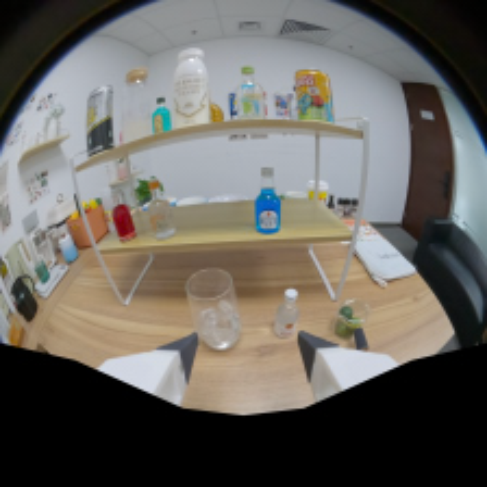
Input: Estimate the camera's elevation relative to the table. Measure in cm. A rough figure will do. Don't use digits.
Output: thirty centimetres
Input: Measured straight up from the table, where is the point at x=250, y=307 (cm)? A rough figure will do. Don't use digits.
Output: zero centimetres
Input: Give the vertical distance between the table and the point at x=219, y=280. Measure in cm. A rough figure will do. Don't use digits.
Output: twelve centimetres
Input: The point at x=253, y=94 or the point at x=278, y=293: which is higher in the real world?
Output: the point at x=253, y=94
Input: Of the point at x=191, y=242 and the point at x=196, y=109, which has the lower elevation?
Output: the point at x=191, y=242
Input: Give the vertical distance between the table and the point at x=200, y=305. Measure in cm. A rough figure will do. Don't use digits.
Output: thirteen centimetres
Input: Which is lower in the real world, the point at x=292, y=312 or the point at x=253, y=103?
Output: the point at x=292, y=312
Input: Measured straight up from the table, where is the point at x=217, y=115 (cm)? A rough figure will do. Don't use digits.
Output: thirty-six centimetres
